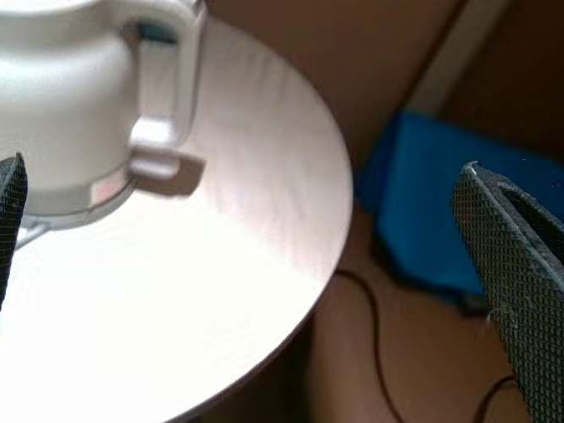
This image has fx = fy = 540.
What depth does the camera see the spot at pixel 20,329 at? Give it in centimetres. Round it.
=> 35 cm.
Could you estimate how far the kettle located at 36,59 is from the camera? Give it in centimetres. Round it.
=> About 31 cm from the camera.
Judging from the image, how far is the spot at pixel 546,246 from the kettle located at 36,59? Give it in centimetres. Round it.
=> About 30 cm.
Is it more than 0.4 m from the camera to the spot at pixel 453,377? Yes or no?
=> Yes.
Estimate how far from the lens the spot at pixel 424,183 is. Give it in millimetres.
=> Roughly 795 mm from the viewpoint.
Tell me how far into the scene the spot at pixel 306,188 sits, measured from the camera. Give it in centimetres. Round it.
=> Around 49 cm.
